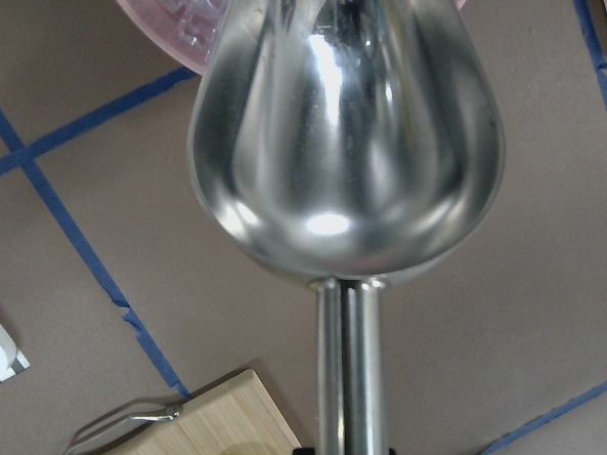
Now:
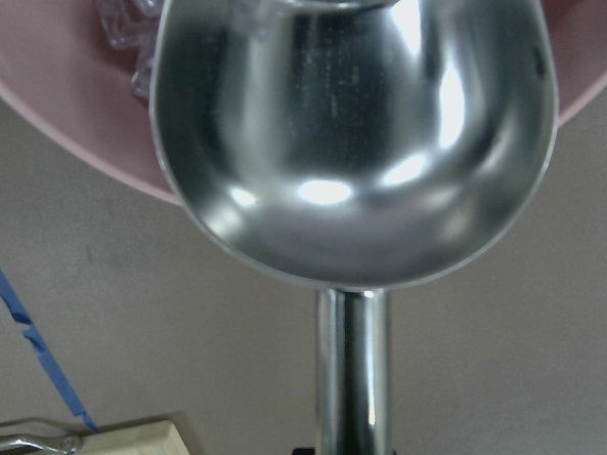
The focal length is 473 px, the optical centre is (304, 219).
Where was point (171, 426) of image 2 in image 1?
[253, 372]
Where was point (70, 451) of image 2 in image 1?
[174, 415]
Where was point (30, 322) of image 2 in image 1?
[128, 305]
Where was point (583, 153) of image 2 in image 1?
[489, 82]
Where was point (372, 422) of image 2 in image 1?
moved
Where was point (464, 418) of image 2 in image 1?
[470, 303]
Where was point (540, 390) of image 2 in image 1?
[516, 264]
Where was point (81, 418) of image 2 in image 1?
[176, 388]
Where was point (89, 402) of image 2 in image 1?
[182, 369]
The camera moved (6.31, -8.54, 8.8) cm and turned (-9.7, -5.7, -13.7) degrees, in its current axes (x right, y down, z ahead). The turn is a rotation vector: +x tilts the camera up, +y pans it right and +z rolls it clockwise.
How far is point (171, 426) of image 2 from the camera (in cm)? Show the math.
In image 1: (253, 372)
Lens distortion: small
Corrected for the turn = (253, 372) rotated by (9.7, 5.7, 13.7) degrees = (277, 277)
Disparity in y = 277 − 426 = -149 px
Pixels from centre = 277 − 219 = 58 px
Depth = (focal length × move down − pixels from centre × move ahead) / disparity = (473 × (-8.54) − 58 × 8.8) / (-149) = (-4039.42 − 510.4) / (-149) = -4549.82 / (-149) = 30.5 cm
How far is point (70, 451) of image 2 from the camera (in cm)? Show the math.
In image 1: (174, 415)
Lens distortion: small
Corrected for the turn = (174, 415) rotated by (9.7, 5.7, 13.7) degrees = (198, 296)
Disparity in y = 296 − 451 = -155 px
Pixels from centre = 296 − 219 = 77 px
Depth = (focal length × move down − pixels from centre × move ahead) / disparity = (473 × (-8.54) − 77 × 8.8) / (-155) = (-4039.42 − 677.6) / (-155) = -4717.02 / (-155) = 30.4 cm
